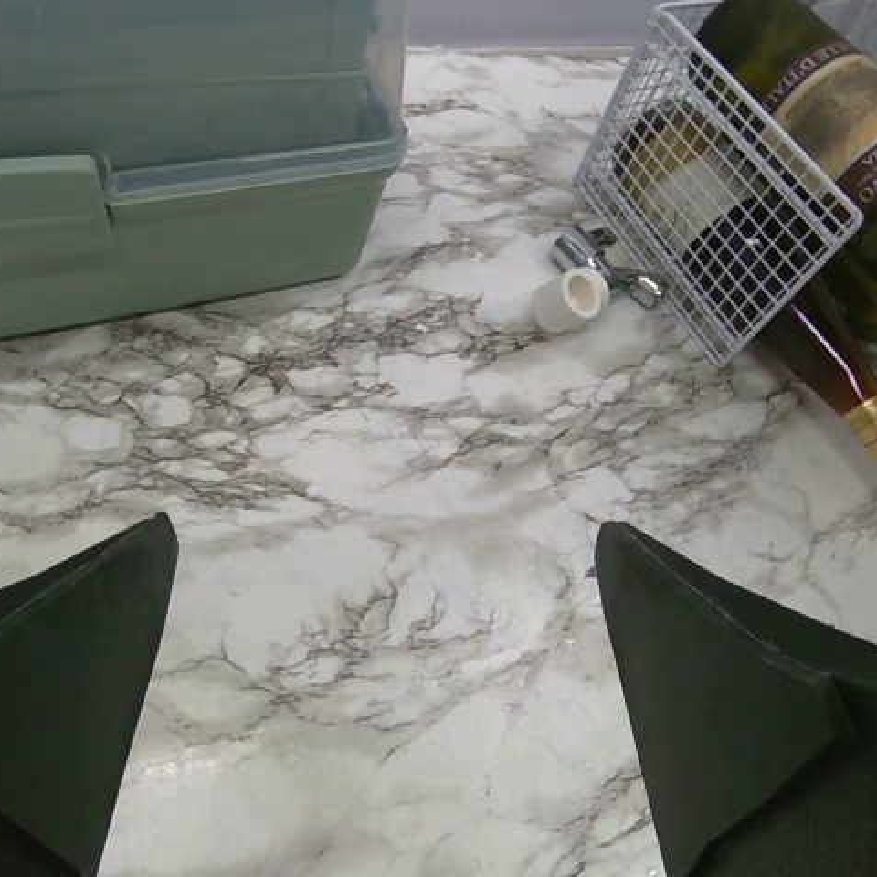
With an aperture of 2 centimetres, is the gripper too narrow for the small white cylinder at <576, 296>? Return a boolean.

True

Say whether the wine rack at <673, 77> appears up or down from the small white cylinder at <576, 296> in the image.

up

With respect to the bottle at <689, 183>, what is the relative position of the small white cylinder at <576, 296> along the camera's left/right, up/down and forward/back axes? I need it in centimeters. Count right and up and forward as positive.

[-8.8, -8.8, -3.0]

